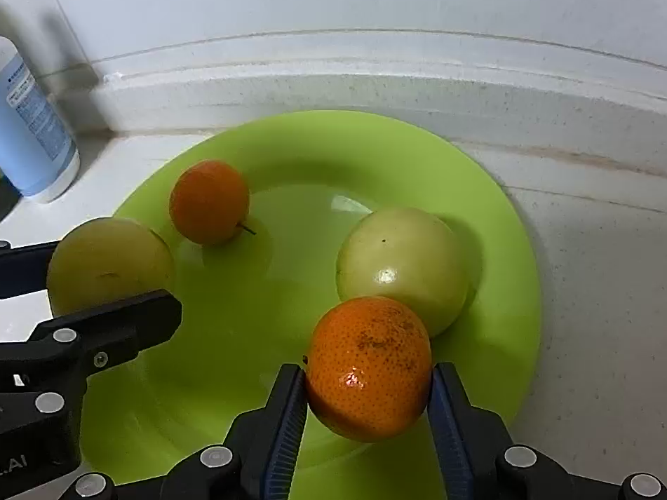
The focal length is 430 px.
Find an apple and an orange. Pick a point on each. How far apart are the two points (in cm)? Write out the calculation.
Apple: at (405, 255), depth: about 14.2 cm
Orange: at (369, 347), depth: about 10.5 cm
Difference in the image plane: about 2.6 cm
Depth difference = 14.2 - 10.5 = 3.7 cm
Total distance = sqrt(difference in the image plane^2 + depth difference^2) = sqrt(2.6^2 + 3.7^2) = 4.5 cm
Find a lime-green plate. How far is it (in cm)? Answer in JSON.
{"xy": [253, 296], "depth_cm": 18.9}
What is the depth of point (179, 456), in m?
0.14
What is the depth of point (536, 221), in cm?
19.9
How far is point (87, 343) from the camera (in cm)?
10.0
